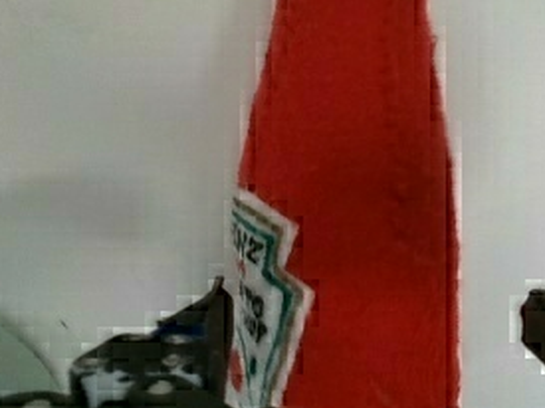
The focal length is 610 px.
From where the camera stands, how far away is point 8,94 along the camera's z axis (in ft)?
0.64

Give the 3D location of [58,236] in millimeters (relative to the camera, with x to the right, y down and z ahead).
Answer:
(-68, 10, 194)

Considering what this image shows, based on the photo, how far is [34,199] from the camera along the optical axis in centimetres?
19.5

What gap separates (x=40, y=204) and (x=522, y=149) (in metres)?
0.16

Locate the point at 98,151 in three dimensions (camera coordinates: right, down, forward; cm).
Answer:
(-5.6, -1.7, 19.6)

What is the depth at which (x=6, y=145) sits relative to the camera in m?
0.20

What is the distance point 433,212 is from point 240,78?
0.08 m

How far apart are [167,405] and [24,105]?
13.5cm

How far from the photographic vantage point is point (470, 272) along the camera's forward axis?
0.674 ft

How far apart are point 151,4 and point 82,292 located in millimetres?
96

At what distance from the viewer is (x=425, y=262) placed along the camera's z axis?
19.5cm

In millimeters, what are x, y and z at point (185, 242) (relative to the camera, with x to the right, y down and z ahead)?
(-28, 13, 198)

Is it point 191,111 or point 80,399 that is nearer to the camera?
point 80,399

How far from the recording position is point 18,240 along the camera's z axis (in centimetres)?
19.5

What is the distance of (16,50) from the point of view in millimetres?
195

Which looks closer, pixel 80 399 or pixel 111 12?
pixel 80 399

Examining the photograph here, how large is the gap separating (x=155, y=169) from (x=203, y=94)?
29mm

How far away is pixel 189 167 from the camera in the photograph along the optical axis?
198mm

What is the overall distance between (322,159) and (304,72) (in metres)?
0.03

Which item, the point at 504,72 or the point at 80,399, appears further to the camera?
the point at 504,72

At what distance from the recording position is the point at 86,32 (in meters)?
0.20
